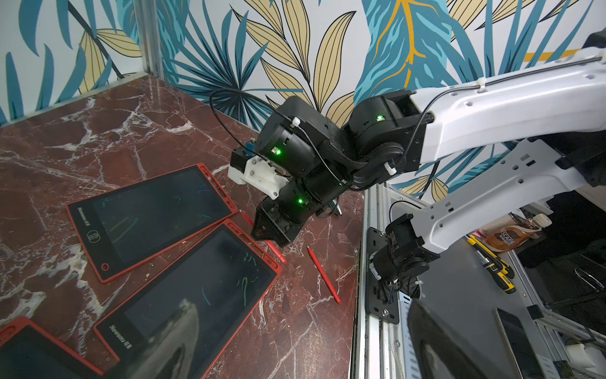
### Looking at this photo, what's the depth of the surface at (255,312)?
0.343 meters

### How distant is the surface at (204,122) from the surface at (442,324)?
0.623 meters

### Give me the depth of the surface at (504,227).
0.637 meters

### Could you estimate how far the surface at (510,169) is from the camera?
0.285 meters

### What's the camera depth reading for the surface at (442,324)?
0.076 meters

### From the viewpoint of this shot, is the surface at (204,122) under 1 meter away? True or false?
true

